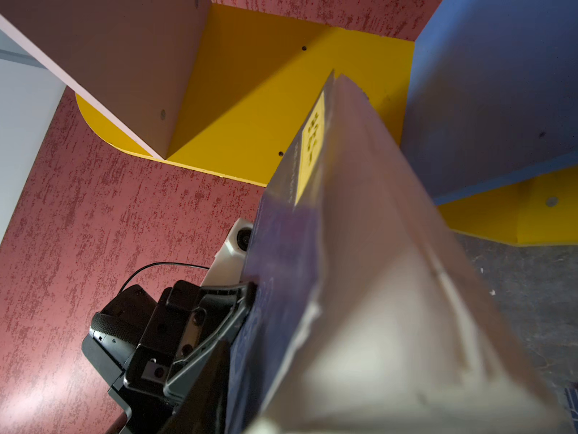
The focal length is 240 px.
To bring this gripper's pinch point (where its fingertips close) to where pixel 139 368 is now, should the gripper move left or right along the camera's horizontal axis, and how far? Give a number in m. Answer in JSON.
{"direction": "left", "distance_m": 0.088}

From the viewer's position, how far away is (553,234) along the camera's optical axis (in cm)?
24.8

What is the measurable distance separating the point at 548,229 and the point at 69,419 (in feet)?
2.891

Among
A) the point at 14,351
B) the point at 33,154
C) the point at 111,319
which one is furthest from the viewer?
the point at 33,154

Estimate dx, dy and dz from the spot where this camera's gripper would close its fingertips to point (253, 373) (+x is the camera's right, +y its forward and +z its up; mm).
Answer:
(-3, -3, -7)

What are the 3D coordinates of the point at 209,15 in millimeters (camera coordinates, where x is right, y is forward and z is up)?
(-103, 296, 242)

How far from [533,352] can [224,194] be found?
562mm

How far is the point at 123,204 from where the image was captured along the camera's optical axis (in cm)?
59.2

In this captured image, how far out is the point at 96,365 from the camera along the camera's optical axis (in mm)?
219

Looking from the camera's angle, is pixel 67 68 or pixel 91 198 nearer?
pixel 67 68

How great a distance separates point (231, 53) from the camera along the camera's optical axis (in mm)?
287

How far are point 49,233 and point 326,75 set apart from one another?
0.741 m

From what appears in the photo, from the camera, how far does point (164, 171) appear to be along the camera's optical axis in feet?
2.012

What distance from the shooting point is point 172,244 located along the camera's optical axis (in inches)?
23.06

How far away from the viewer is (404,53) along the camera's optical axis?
11.98 inches

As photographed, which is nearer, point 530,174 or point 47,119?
point 530,174

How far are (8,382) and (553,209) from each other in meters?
0.999

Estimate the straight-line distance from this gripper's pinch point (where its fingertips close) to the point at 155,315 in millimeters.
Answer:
118

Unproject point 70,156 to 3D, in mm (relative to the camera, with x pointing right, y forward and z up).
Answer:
(-596, 600, 153)

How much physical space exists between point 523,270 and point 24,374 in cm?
93.5

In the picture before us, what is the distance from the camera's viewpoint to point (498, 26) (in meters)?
0.171

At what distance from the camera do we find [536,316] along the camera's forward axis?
259mm

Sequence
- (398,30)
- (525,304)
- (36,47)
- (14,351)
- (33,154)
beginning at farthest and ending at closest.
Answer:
(33,154) > (14,351) > (398,30) > (525,304) > (36,47)

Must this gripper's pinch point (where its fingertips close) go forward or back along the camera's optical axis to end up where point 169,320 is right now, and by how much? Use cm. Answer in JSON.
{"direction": "forward", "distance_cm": 7.8}

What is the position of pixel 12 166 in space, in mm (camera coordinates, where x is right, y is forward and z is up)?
(-758, 586, 130)

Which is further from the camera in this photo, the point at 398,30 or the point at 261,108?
the point at 398,30

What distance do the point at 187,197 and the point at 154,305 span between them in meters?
0.412
